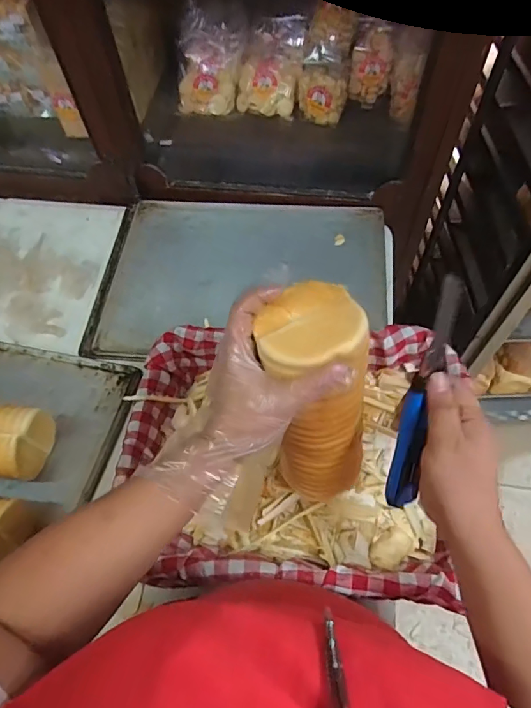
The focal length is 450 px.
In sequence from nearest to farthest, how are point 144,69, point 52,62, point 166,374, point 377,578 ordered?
point 377,578, point 166,374, point 52,62, point 144,69

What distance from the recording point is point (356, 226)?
757 millimetres

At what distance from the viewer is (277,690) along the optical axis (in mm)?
212

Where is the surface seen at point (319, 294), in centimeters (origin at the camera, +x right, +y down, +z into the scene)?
(4.6, -5.0, 37.8)

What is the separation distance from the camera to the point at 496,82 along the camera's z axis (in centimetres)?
78.3

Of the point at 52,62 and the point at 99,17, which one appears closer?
the point at 99,17

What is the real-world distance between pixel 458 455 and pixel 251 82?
746mm

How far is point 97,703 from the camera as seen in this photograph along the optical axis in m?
0.202

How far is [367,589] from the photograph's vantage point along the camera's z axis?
1.412 ft

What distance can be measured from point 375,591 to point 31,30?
35.83 inches

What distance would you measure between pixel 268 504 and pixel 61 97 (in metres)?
0.736

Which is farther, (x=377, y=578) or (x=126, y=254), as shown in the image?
(x=126, y=254)

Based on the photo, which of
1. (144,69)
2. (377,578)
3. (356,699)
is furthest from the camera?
(144,69)

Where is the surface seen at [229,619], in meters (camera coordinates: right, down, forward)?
(-0.019, 0.143, 0.241)

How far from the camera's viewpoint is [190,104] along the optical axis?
0.810 m

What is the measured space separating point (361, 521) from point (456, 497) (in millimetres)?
209

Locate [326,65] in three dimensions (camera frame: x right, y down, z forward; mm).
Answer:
(100, -474, 736)

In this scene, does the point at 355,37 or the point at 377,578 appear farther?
the point at 355,37

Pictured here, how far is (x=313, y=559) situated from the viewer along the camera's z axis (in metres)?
0.485

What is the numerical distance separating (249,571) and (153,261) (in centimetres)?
51.8

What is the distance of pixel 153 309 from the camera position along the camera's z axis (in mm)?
719

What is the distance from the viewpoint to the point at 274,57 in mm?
788

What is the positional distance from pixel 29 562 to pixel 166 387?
12.08 inches
